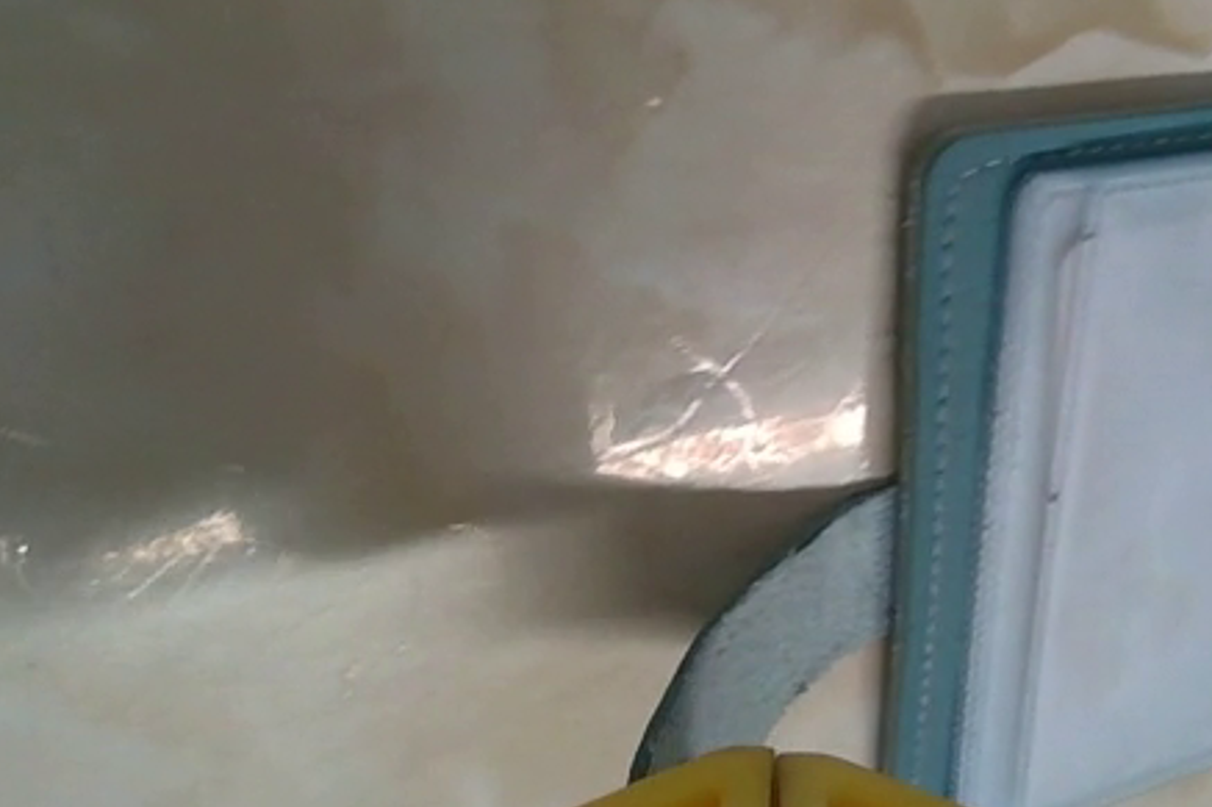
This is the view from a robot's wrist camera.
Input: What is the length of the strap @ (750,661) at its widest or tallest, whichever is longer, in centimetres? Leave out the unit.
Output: 4.2
